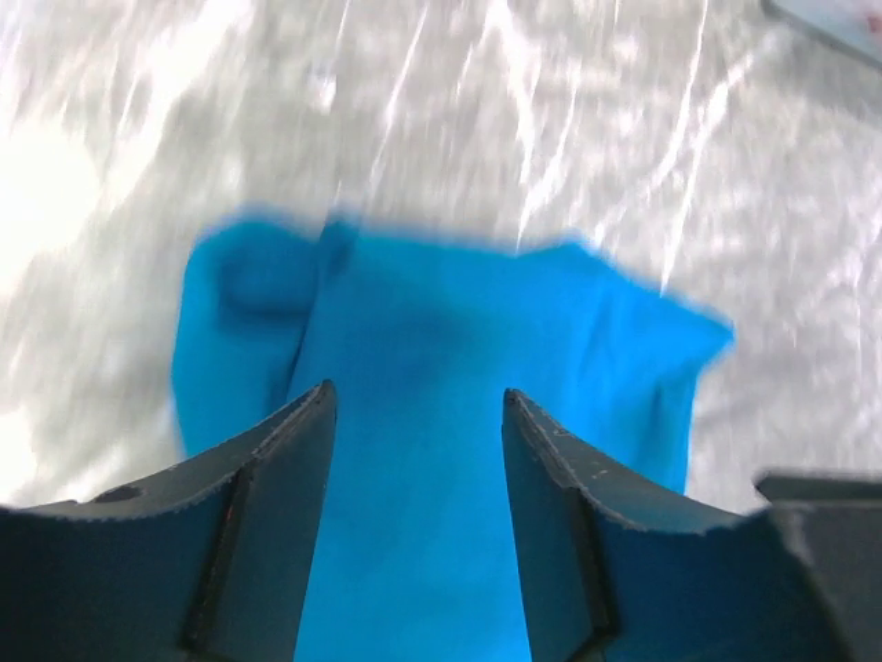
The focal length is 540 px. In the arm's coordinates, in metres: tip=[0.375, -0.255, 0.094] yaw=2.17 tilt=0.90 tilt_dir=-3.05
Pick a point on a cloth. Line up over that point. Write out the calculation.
Cloth: at (421, 327)
Where the gripper would land: (346, 366)
Offset right in the picture ≈ 0.028 m
Offset up in the picture ≈ 0.013 m
Picture right, in the arm's axes = (cos(yaw), sin(yaw)) = (cos(2.17), sin(2.17)) = (-0.564, 0.826)
Picture up, in the arm's axes = (-sin(yaw), cos(yaw)) = (-0.826, -0.564)
Move = offset right × picture right + offset up × picture up = 0.028 × (-0.564, 0.826) + 0.013 × (-0.826, -0.564) = (-0.027, 0.016) m
Goal = tip + move = (0.375, -0.255) + (-0.027, 0.016) = (0.348, -0.239) m
Distance to move = √((-0.027)² + 0.016²) = 0.031 m
Lined up before moving (within 0.02 m)? 0.031 ≥ 0.02, so no
